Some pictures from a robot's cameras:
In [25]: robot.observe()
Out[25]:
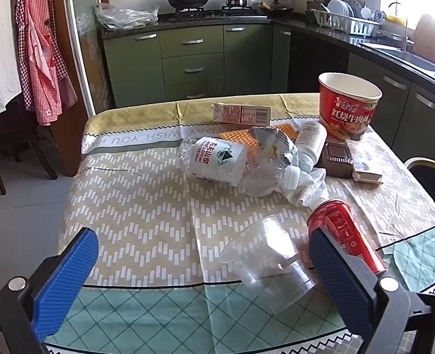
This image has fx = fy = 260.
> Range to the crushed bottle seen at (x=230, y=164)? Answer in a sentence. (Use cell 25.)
It's 0.342m away.
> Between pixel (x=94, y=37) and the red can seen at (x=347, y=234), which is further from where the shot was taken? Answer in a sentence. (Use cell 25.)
Pixel (x=94, y=37) sits farther back.
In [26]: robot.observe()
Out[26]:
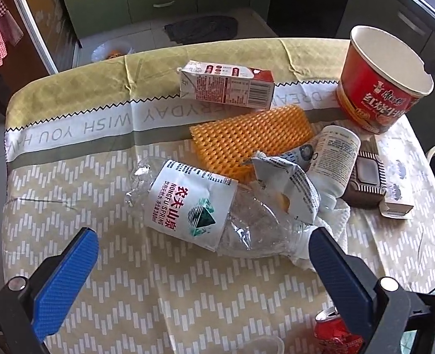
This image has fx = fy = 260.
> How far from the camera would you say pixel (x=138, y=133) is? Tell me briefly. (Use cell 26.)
About 0.299m from the camera.
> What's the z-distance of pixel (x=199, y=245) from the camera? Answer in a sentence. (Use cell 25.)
It's about 0.302m away.
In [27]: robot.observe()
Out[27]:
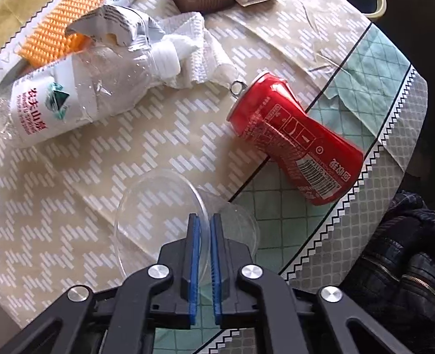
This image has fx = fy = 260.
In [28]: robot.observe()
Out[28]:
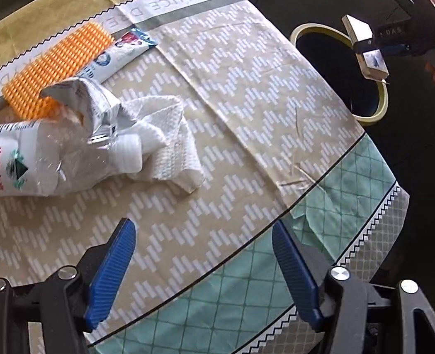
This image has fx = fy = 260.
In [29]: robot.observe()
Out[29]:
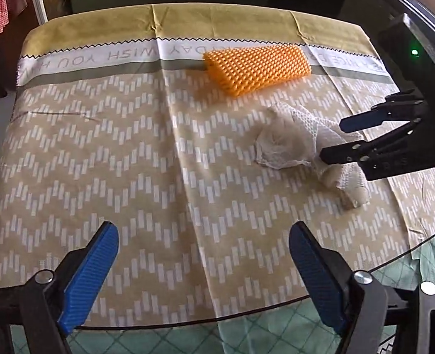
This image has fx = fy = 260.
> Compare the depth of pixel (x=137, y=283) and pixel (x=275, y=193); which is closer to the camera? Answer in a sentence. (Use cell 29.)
Pixel (x=137, y=283) is closer.
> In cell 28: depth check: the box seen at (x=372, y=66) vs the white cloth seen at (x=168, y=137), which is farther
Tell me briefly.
Probably the box.
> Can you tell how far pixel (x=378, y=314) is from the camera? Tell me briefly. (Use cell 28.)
0.069m, roughly.
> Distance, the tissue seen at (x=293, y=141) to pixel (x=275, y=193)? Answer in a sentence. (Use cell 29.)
They're about 0.057m apart.
